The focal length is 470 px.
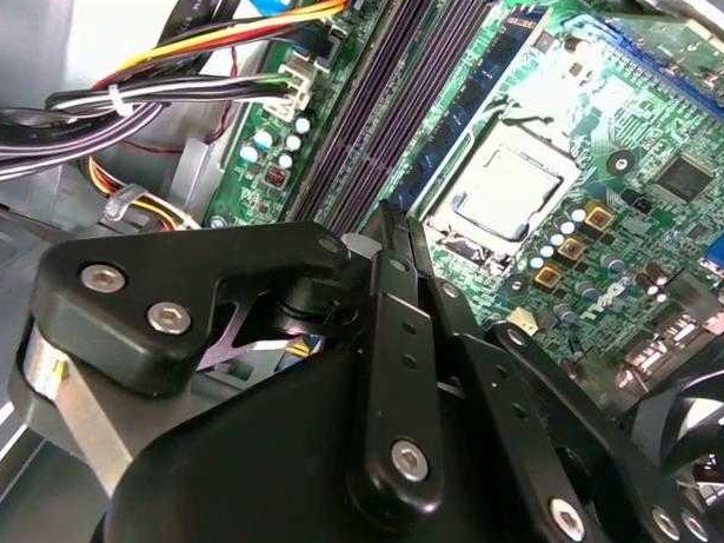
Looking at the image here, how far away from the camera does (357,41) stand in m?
0.185

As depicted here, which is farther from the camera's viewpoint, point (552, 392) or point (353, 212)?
point (353, 212)

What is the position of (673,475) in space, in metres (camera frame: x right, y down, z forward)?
(0.128, 0.084, 0.192)

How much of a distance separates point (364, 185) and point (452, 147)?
43 mm

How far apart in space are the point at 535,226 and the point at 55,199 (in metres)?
0.206

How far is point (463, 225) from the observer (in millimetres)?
222

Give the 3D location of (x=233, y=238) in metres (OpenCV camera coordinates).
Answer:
(-0.027, -0.007, 0.098)

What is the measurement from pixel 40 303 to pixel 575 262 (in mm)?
228

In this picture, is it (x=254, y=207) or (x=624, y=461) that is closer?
(x=624, y=461)

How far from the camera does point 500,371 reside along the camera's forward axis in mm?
94

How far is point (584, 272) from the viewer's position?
0.783 ft

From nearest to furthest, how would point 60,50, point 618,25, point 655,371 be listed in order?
point 618,25
point 60,50
point 655,371

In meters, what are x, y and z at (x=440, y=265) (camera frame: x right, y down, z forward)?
(0.040, -0.003, 0.240)

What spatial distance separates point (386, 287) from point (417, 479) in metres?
0.050

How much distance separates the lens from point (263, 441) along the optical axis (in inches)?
2.52

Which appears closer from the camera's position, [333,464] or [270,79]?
[333,464]

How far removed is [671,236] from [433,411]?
21.0cm

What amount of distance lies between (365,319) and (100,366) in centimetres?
4.8

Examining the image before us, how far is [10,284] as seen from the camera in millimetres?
157

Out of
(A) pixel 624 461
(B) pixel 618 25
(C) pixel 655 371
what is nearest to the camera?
(A) pixel 624 461

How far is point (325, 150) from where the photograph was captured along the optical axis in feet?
0.656

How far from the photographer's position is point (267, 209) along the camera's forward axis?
8.92 inches

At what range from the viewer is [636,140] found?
0.662 feet
